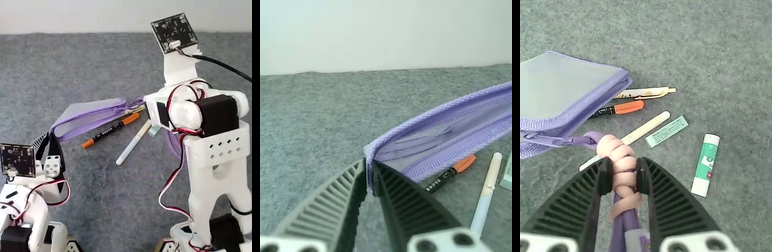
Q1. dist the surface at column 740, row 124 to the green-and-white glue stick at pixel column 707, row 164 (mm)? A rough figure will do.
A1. Best guess: 77 mm.

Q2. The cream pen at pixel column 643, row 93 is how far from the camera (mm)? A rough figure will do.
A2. Roughly 338 mm.

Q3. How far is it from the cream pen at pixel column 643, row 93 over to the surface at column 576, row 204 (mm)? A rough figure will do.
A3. Around 258 mm, point to point.

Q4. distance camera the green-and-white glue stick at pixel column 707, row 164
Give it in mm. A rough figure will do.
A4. The green-and-white glue stick at pixel column 707, row 164 sits about 318 mm away.

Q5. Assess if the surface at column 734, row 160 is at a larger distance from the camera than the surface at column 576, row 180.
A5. yep

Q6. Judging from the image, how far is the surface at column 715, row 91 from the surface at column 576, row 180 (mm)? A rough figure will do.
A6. 284 mm

